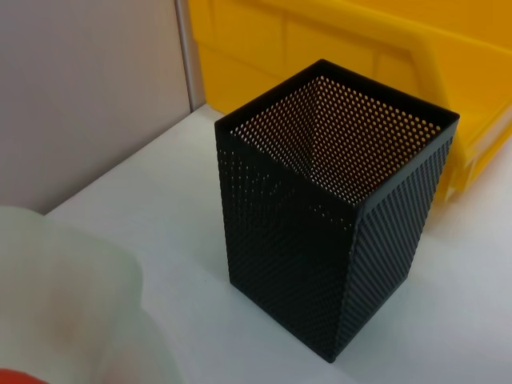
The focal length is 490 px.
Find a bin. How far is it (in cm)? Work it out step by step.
Pixel: (331, 160)
Edges: (266, 311), (361, 76)
Size in the image = sqrt((361 - 266)^2 + (311 - 76)^2) = 253 px
Actual size: about 12.5 cm
Distance = focal length * actual size / size in the image = 490 * 12.5 / 253 = 24.2 cm
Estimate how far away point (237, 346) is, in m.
0.246
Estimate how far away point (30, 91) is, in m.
0.278
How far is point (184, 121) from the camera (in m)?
0.387
